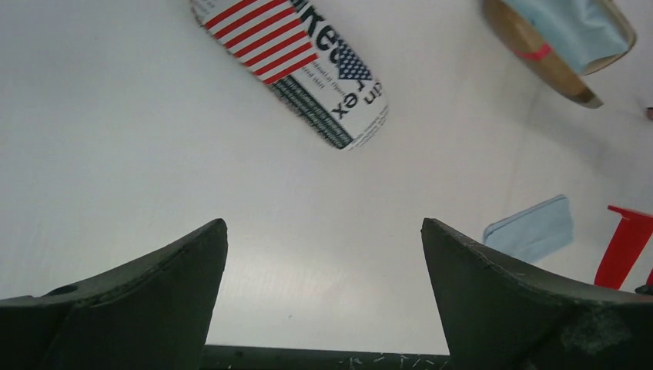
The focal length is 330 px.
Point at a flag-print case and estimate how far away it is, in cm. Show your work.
Location: (279, 38)
Endpoints: (266, 84), (325, 21)
Apparent size = √((325 − 266)² + (84 − 21)²) = 86 px
Actual size ≈ 5.8 cm
Depth = focal length × actual size / apparent size = 330 × 5.8 / 86 = 22.3 cm
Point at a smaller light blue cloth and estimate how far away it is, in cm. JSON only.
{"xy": [534, 233], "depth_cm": 38.8}
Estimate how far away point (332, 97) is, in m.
0.233
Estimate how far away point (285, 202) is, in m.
0.273
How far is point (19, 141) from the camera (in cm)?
20.4
